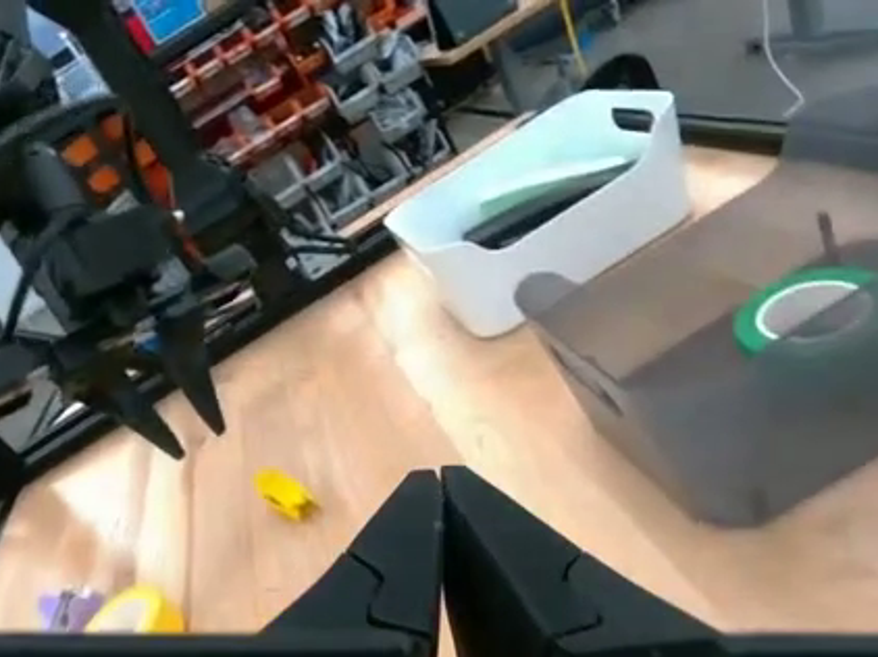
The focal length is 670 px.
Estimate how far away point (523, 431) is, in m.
0.380
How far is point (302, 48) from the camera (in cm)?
211.1
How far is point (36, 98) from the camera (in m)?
0.386
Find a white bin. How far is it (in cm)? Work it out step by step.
Position in the image: (618, 219)
Opposite edges: (433, 280), (677, 126)
Size in the image = sqrt((677 - 433)**2 + (280 - 126)**2) = 289 px
True size ~ 18.8 cm
Distance from the camera = focal length * true size / size in the image = 670 * 18.8 / 289 = 43.6 cm
